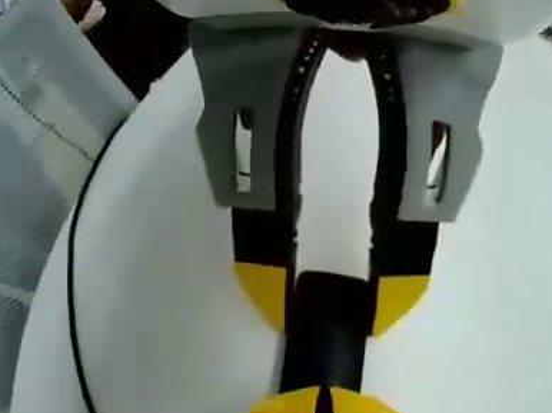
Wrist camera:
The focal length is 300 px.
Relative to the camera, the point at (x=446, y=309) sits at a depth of 0.140 m.
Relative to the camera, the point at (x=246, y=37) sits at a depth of 0.074 m.
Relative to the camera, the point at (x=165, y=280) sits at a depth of 0.161 m.
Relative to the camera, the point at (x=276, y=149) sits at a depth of 0.091 m.
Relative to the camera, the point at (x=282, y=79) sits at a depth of 0.080 m.
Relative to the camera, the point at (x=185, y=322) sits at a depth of 0.148 m.
